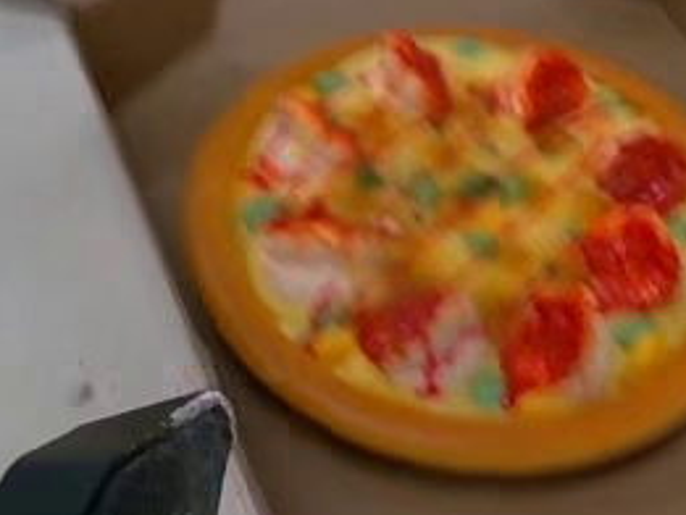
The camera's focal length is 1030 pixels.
Which has more distance from the camera: pixel x=440, y=426 or pixel x=153, y=3?
pixel x=153, y=3
what depth is the pizza at x=477, y=245 at
about 28.8 cm
i need the depth for pixel x=500, y=127
about 31.6 cm
Depth estimate for pixel x=156, y=179, please.
about 32.3 cm
Between pixel x=293, y=114 and pixel x=345, y=505, which is at greater depth?
pixel x=293, y=114
Work out how far pixel x=456, y=258 is from the camera's viewpoint.
about 28.4 cm
Compute the norm of the vector from pixel x=156, y=179 to pixel x=345, y=505.
about 12.0 cm
